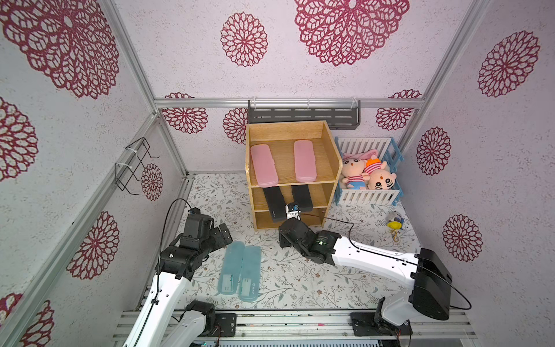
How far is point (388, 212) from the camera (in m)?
1.068
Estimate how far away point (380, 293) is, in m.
0.826
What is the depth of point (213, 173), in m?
1.252
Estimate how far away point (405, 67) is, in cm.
86.2
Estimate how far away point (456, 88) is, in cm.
80.7
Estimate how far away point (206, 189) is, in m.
1.170
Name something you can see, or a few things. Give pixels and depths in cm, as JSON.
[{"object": "blue white toy crib", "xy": [387, 149], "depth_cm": 115.5}, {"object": "pink striped plush doll", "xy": [353, 166], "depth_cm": 105.1}, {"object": "yellow grey keychain toy", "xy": [397, 224], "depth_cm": 97.4}, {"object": "orange hat plush doll", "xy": [375, 172], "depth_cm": 106.1}, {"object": "aluminium base rail", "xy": [309, 324], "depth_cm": 76.9}]
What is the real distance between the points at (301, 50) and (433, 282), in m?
0.838
